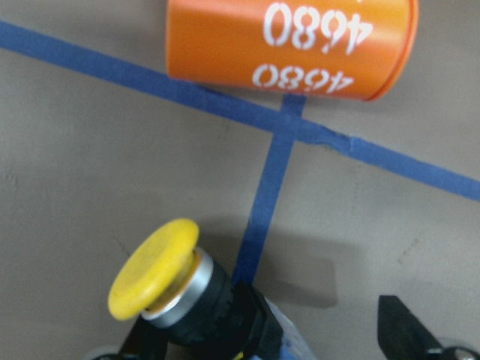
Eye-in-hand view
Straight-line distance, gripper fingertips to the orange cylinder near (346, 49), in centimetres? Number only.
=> 11.3
